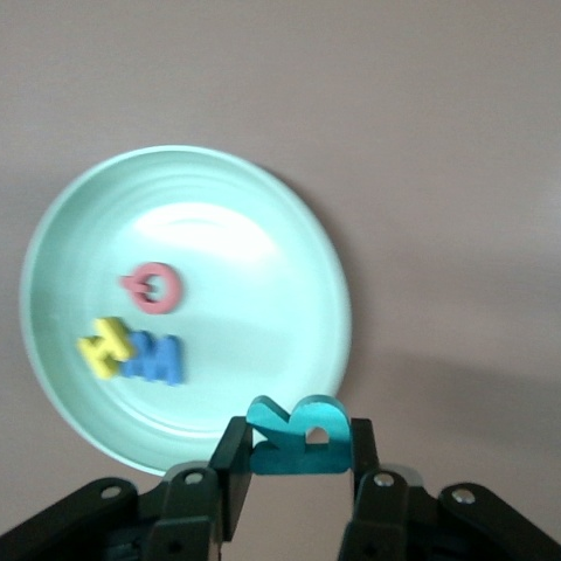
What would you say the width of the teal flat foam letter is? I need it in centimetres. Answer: 2.8
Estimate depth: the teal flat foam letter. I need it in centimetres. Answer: 14.6
